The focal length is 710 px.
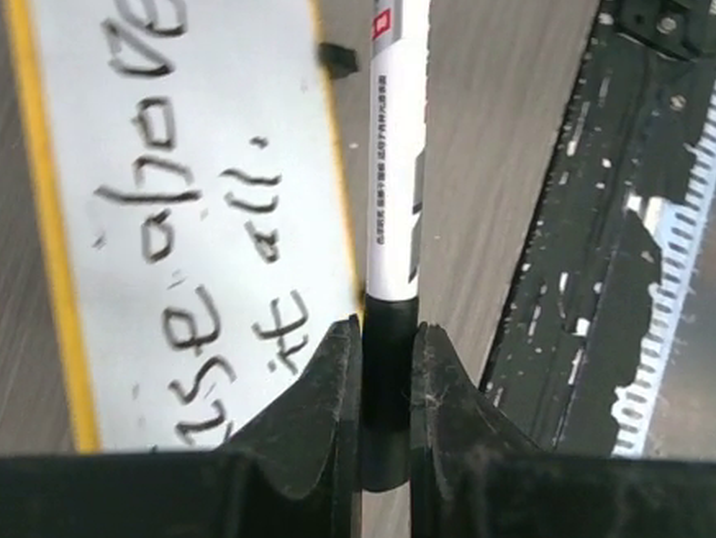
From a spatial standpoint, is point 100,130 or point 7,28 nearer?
point 100,130

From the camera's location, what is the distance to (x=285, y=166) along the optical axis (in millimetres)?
357

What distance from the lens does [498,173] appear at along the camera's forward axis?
462mm

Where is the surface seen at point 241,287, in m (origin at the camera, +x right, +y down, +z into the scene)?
(-0.050, 0.008, 0.311)

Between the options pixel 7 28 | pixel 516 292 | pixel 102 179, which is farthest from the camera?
pixel 516 292

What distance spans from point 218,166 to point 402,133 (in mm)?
196

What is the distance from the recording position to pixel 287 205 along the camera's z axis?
1.161 feet

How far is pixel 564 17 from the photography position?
477 millimetres

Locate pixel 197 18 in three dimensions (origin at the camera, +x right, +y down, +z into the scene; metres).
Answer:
(-0.068, -0.107, 0.304)

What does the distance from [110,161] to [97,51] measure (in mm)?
39

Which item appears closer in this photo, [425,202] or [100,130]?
[100,130]

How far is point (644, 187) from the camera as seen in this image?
0.488 meters

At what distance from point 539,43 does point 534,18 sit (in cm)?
1.7

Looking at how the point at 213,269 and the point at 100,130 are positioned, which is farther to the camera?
the point at 213,269

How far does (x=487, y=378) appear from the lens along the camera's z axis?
1.509ft

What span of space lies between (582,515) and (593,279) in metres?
0.471

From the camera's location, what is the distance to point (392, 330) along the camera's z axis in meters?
0.132

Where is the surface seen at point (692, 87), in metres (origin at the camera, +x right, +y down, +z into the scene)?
(0.244, -0.132, 0.499)

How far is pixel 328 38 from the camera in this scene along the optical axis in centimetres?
43.4

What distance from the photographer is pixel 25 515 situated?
33mm

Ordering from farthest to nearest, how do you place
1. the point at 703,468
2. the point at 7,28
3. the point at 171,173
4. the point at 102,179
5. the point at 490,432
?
the point at 7,28 > the point at 171,173 > the point at 102,179 > the point at 490,432 > the point at 703,468

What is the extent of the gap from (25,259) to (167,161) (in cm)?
16.2

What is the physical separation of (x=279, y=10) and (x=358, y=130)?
9.5 cm
